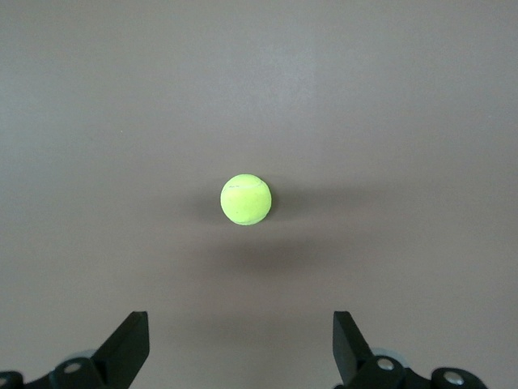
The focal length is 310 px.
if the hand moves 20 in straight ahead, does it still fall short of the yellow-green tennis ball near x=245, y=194 No
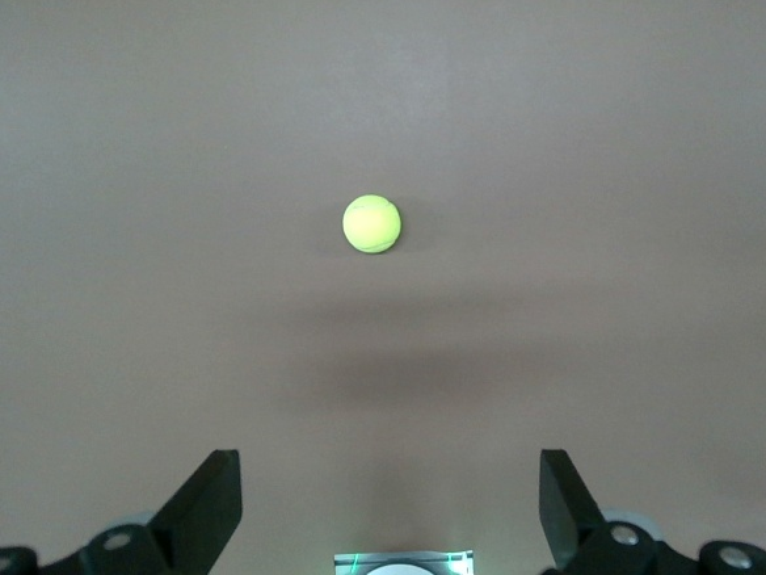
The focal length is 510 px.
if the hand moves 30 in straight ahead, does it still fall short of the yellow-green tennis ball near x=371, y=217 No
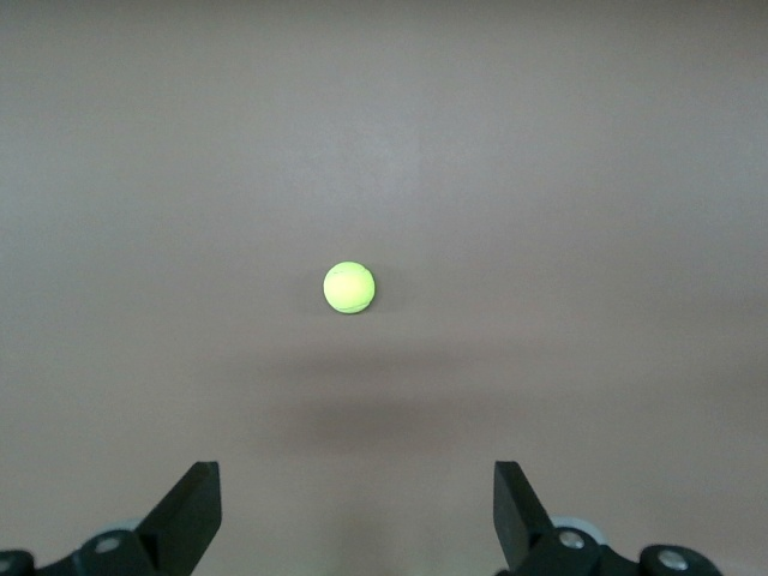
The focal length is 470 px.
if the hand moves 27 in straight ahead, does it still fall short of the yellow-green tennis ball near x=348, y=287 No
